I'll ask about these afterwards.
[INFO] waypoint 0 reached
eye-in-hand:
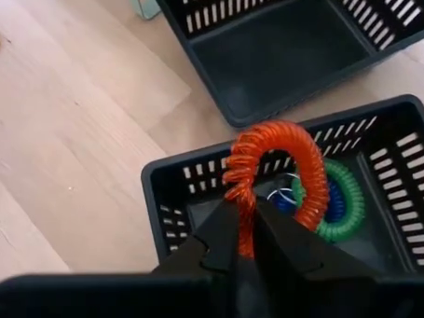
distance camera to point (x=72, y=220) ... 19.8 centimetres
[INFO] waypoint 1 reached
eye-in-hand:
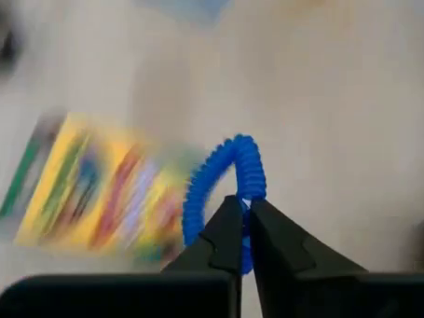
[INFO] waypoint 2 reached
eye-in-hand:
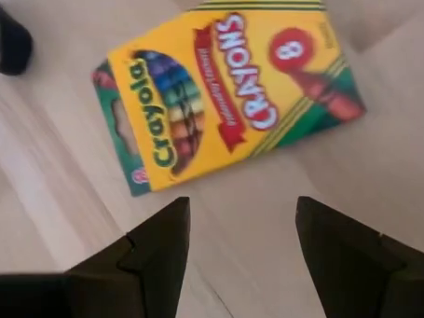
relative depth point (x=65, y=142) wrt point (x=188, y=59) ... 3.6 centimetres
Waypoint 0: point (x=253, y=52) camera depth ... 23.3 centimetres
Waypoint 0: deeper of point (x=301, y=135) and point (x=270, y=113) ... point (x=270, y=113)
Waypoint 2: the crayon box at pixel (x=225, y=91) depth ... 12.9 centimetres
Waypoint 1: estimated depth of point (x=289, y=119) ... 24.4 centimetres
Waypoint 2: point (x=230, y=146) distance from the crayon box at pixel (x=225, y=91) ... 2.4 centimetres
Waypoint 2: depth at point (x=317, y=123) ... 12.0 centimetres
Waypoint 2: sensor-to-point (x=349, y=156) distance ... 12.6 centimetres
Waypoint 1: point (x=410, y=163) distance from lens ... 25.5 centimetres
